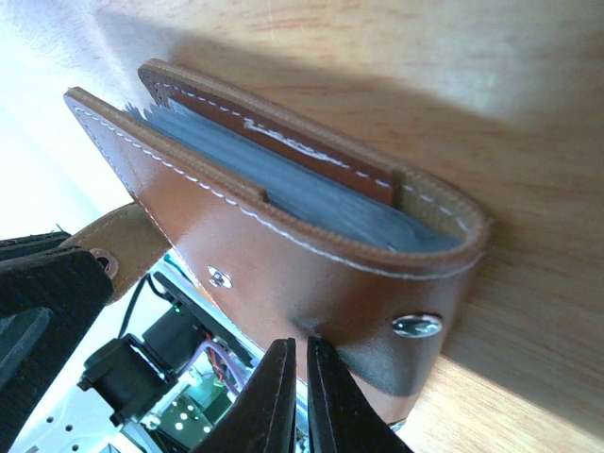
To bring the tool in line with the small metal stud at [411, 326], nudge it right.
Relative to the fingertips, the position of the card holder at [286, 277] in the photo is higher.
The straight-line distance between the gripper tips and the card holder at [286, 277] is 1.6in.
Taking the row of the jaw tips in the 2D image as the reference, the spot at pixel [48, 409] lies below it.
